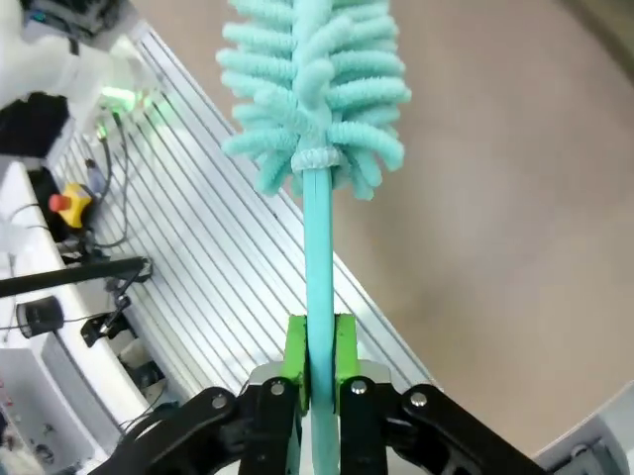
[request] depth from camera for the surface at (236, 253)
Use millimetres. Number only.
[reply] 613
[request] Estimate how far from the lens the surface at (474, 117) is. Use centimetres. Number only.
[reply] 36
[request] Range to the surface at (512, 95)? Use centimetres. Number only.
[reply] 34
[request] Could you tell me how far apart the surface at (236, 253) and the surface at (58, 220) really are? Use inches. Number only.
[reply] 19
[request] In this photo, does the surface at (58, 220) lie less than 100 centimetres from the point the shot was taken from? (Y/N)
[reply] Y
